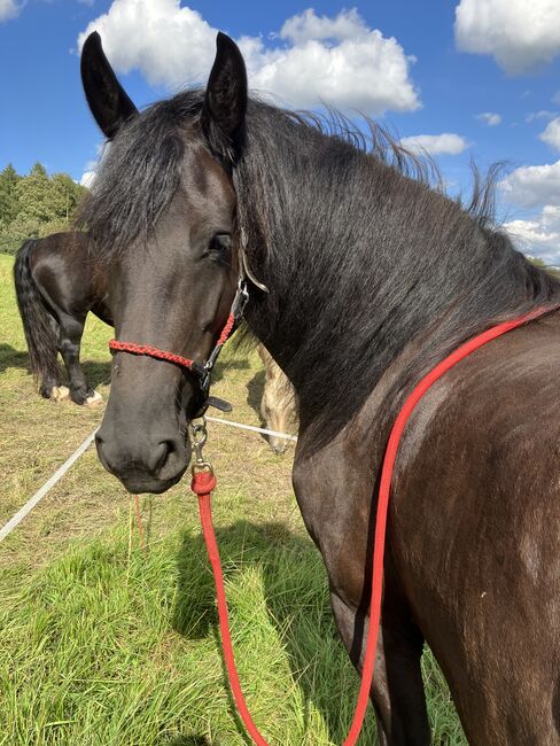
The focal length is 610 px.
Which sits closer to the camera, the white electric fence tape near <253, 428> or the red lead rope, in this frame?
Answer: red lead rope
